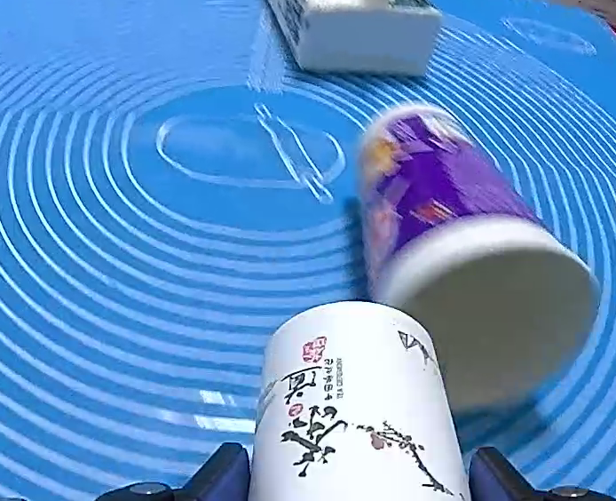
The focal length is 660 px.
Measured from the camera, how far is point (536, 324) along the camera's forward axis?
0.703 feet

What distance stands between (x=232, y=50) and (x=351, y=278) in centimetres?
20.4

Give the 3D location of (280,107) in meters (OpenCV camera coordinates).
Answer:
(-0.016, -0.081, 0.371)

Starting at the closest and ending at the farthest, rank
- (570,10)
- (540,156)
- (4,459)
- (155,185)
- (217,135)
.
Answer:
(4,459)
(155,185)
(217,135)
(540,156)
(570,10)

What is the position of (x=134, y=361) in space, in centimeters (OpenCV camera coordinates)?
(-6.4, 4.0, 23.5)

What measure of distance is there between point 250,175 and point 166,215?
0.050 meters

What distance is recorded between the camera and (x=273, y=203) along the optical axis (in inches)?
12.21

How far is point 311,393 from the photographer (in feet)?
0.459

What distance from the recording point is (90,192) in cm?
29.6

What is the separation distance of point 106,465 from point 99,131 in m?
0.188

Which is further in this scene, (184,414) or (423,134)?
(423,134)

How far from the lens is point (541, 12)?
57.4 centimetres

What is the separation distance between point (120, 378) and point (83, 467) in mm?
37

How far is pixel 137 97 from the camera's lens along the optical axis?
358 millimetres

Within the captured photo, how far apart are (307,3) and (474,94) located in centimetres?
12.8

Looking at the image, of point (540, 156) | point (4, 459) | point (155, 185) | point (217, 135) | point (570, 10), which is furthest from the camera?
point (570, 10)

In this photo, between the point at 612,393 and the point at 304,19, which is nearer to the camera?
the point at 612,393

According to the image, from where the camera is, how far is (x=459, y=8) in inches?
21.06

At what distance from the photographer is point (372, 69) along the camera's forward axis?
1.347 feet

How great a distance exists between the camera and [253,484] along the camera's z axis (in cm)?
13.0

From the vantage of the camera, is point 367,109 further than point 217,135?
Yes

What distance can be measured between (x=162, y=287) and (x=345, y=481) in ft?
0.531

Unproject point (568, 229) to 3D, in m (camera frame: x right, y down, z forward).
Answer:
(0.138, -0.013, 0.335)
